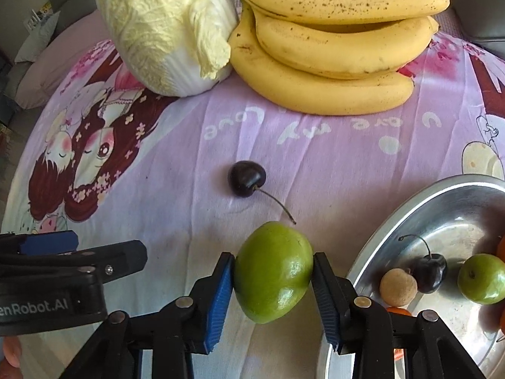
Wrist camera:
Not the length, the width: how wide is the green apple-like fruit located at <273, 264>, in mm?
37 mm

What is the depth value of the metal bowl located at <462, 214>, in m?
0.133 m

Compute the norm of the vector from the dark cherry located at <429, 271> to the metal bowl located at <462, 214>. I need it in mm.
59 mm

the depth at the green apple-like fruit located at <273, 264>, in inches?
3.9 in

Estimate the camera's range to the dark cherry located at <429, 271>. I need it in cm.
11.9 cm

